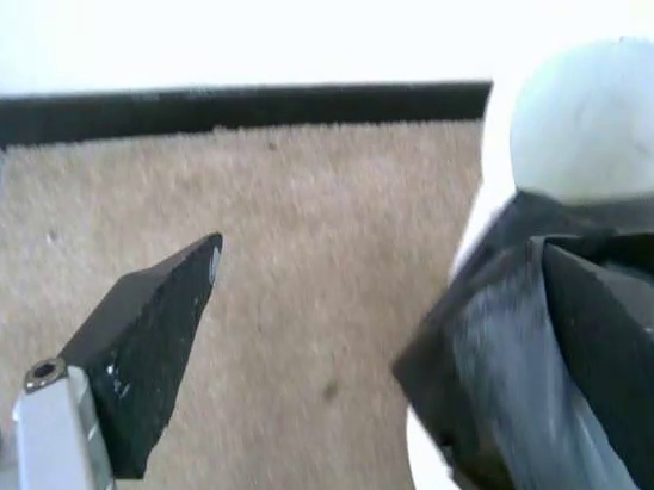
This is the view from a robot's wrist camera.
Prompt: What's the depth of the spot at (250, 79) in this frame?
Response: approx. 20.4 inches

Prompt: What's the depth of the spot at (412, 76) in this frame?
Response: approx. 22.1 inches

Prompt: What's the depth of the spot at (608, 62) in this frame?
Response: approx. 9.7 inches

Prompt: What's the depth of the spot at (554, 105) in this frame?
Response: approx. 10.0 inches

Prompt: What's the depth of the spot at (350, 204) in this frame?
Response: approx. 20.3 inches

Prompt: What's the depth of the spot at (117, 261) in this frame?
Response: approx. 17.5 inches

